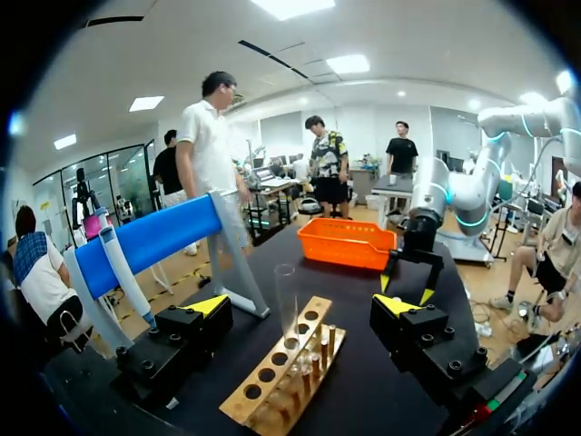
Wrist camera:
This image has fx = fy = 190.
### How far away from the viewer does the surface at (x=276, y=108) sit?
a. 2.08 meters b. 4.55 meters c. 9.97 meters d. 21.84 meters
b. 4.55 meters

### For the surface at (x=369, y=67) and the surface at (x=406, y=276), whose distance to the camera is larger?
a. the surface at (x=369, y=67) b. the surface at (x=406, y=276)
a. the surface at (x=369, y=67)

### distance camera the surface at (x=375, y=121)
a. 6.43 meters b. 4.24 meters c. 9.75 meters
b. 4.24 meters

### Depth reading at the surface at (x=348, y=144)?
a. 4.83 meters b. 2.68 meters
a. 4.83 meters

